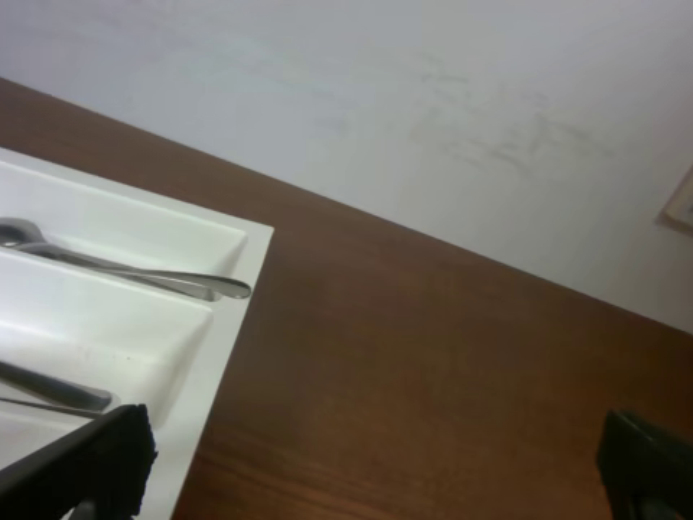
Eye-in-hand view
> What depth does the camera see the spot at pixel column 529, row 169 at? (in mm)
570 mm
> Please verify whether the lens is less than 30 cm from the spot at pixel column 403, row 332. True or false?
false
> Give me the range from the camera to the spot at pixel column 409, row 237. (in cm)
60 cm
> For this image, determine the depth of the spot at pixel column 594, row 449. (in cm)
37 cm
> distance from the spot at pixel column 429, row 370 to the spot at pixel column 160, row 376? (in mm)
207 mm
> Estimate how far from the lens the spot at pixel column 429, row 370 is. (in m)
0.39 m
